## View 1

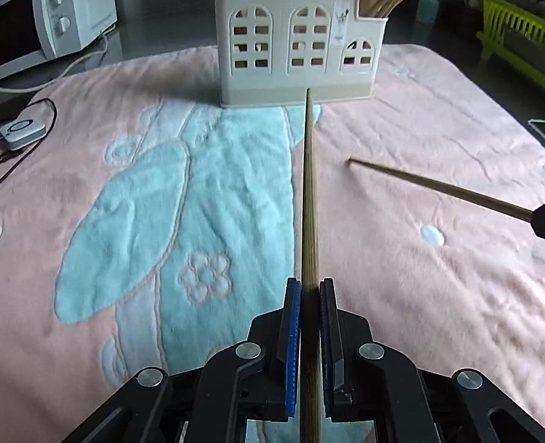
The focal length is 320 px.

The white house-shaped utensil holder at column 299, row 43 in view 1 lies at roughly 11.9in from the camera.
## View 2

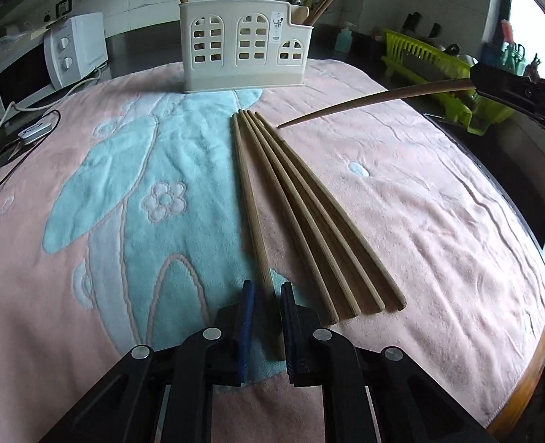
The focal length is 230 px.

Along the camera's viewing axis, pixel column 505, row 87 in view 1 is 19.8in out.
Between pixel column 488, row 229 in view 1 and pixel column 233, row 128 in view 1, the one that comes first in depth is pixel column 488, row 229 in view 1.
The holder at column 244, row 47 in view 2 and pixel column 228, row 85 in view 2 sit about 2.5in from each other.
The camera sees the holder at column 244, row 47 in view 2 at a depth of 10.2in.
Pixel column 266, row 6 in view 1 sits 10.5in from the camera.
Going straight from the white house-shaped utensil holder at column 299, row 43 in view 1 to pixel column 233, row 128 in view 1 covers 4.5in.
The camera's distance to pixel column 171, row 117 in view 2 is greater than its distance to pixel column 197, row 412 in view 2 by 7.8in.
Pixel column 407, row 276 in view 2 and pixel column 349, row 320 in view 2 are 2.3in apart.
